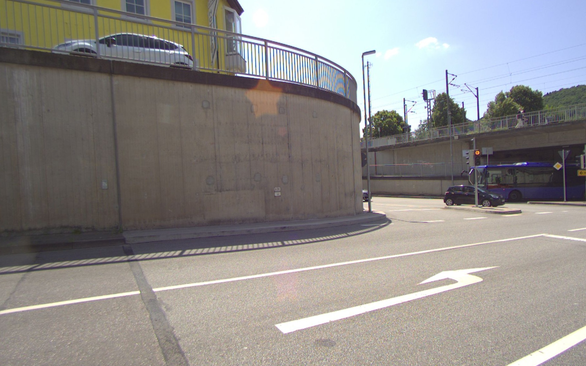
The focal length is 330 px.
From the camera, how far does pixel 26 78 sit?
7330mm

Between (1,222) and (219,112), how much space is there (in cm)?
577

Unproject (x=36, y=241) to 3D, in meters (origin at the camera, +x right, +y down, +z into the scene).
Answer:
(-5.48, 1.19, 6.85)

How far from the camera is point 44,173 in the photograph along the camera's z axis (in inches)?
294

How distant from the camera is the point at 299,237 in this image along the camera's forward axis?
28.4 feet

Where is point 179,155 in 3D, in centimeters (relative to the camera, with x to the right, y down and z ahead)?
(-321, -75, 910)

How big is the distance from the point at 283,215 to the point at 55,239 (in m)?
6.28

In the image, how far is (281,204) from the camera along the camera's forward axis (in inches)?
431

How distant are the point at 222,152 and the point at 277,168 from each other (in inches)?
76.9

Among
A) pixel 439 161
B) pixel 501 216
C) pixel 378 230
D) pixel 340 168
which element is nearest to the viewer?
pixel 378 230

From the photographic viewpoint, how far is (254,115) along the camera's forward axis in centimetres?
1041

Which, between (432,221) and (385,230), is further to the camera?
(432,221)

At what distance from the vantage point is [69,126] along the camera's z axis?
769 centimetres

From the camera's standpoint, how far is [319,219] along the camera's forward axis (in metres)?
11.4

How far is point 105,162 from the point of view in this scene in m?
8.09

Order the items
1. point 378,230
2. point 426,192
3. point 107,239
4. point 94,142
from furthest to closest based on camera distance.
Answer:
point 426,192 > point 378,230 > point 94,142 > point 107,239

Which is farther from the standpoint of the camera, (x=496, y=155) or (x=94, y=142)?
(x=496, y=155)

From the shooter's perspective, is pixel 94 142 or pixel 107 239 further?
pixel 94 142

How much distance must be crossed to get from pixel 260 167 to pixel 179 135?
272cm

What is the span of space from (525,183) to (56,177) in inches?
1260

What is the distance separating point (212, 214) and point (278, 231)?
6.69ft

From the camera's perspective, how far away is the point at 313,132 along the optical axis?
472 inches

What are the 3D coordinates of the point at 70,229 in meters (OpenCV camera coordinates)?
(-5.37, 1.08, 7.74)
